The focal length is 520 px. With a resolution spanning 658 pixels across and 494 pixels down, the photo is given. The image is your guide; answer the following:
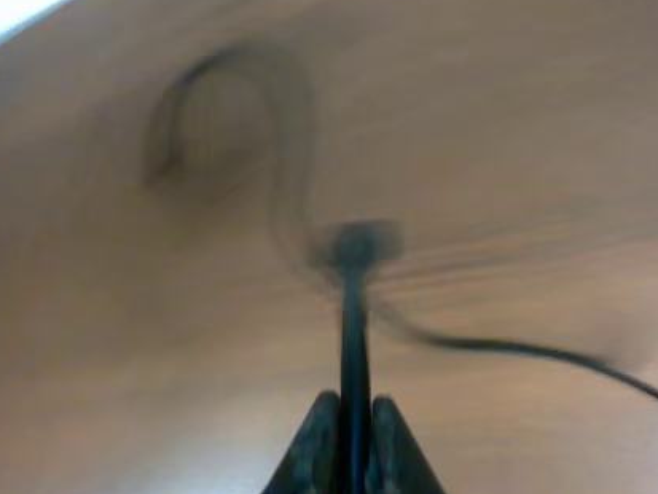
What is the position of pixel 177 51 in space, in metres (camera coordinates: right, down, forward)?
(-0.153, -0.199, 0.533)

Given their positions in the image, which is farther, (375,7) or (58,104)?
(58,104)

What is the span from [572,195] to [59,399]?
54.7 centimetres

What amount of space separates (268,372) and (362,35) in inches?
11.79

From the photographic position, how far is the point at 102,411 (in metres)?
0.542

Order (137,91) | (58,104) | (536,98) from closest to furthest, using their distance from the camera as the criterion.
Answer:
1. (536,98)
2. (137,91)
3. (58,104)

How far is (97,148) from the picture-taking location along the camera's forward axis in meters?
0.576

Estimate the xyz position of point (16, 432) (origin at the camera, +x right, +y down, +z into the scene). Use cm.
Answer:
(-34.8, 20.8, 60.1)

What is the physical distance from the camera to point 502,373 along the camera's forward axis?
363mm

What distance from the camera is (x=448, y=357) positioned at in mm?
382

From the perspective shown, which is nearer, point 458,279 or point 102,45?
point 458,279

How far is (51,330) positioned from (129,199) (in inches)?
6.93

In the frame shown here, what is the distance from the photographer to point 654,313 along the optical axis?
1.055 ft

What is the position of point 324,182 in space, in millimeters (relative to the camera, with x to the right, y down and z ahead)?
(-3, -55, 442)

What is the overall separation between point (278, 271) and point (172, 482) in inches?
8.85

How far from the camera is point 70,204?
590mm

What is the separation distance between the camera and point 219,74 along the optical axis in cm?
50.5

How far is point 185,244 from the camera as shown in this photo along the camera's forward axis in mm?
508

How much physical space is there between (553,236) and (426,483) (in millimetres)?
328

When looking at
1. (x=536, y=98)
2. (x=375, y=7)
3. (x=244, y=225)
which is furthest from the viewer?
(x=244, y=225)

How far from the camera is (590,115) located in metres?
0.348

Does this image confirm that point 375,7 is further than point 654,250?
Yes

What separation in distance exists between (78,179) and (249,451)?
0.351 m
